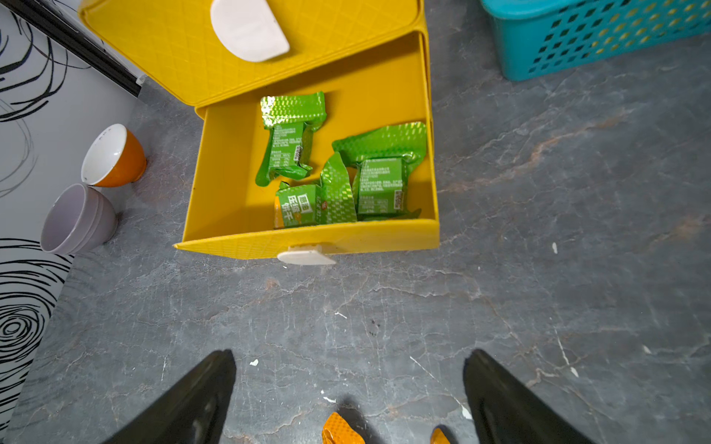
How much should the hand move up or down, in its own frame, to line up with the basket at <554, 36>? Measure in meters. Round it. up by 0.12
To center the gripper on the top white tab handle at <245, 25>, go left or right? left
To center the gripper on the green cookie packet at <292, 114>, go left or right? left
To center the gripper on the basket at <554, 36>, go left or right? right
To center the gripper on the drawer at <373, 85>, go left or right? right
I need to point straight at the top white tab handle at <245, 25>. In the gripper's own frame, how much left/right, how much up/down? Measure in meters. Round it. left by 0.06 / up by 0.12
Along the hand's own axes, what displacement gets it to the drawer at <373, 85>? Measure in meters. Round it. right by 0.02 / up by 0.09 / forward by 0.19
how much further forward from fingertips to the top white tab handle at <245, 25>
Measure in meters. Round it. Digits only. 0.10
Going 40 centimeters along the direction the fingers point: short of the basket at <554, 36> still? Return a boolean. false
